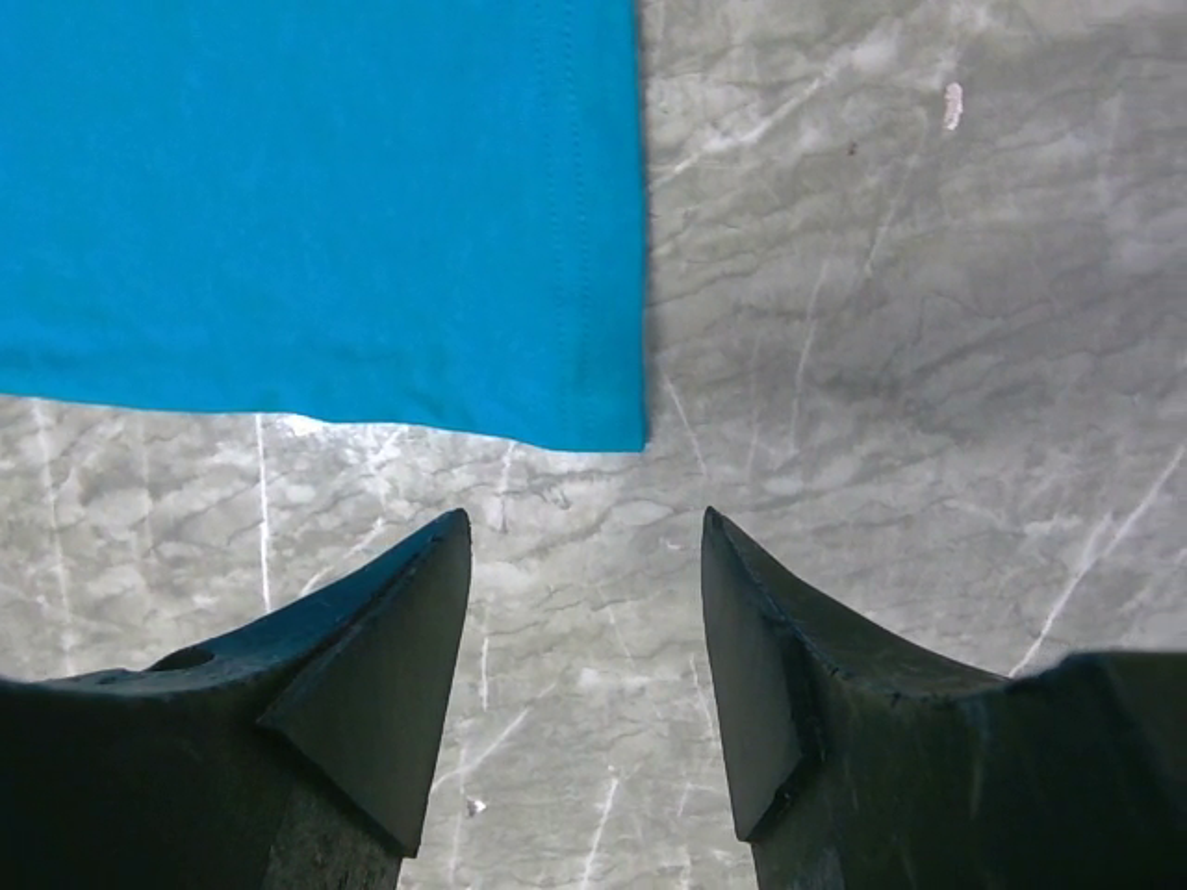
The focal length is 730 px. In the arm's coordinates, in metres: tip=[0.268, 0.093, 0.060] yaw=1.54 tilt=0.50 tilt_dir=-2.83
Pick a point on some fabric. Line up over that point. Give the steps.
Fabric: at (364, 208)
Where the gripper would land: (623, 437)
Error right in the image ~ -0.066 m
Error up in the image ~ 0.057 m
Image right, in the arm's axes = (cos(yaw), sin(yaw)) = (cos(1.54), sin(1.54)) = (0.031, 1.000)
Image up, in the arm's axes = (-sin(yaw), cos(yaw)) = (-1.000, 0.031)
Move = error right * image right + error up * image up = -0.066 * (0.031, 1.000) + 0.057 * (-1.000, 0.031) = (-0.059, -0.064) m
Target = tip + move = (0.268, 0.093) + (-0.059, -0.064) = (0.209, 0.029) m
Distance to move = sqrt((-0.059)**2 + (-0.064)**2) = 0.087 m
Lined up before the move (within 0.02 m)? 0.087 >= 0.02, so no
